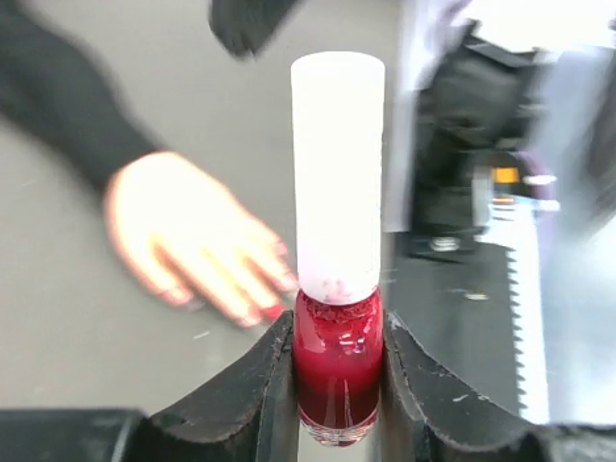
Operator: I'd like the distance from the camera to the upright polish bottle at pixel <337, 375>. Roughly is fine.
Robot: roughly 10 centimetres
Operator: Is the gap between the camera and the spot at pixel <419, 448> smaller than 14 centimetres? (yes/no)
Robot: yes
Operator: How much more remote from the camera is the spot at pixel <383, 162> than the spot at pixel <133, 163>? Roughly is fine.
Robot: roughly 9 centimetres
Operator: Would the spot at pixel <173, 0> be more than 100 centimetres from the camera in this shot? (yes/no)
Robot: no
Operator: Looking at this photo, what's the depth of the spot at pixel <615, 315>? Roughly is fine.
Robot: roughly 43 centimetres
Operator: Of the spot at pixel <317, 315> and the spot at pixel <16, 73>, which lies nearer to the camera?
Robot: the spot at pixel <317, 315>
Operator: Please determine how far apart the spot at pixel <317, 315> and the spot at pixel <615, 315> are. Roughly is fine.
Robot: roughly 42 centimetres
